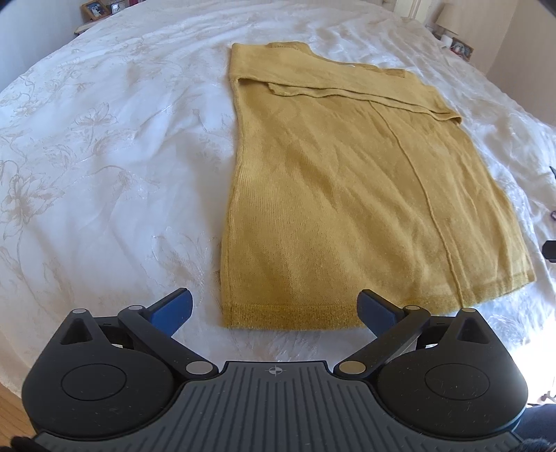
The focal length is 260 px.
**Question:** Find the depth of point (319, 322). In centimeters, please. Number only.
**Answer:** 17.0

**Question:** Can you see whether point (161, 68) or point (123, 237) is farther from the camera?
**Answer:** point (161, 68)

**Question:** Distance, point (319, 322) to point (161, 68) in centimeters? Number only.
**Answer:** 42.5

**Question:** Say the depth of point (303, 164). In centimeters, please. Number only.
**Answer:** 24.7

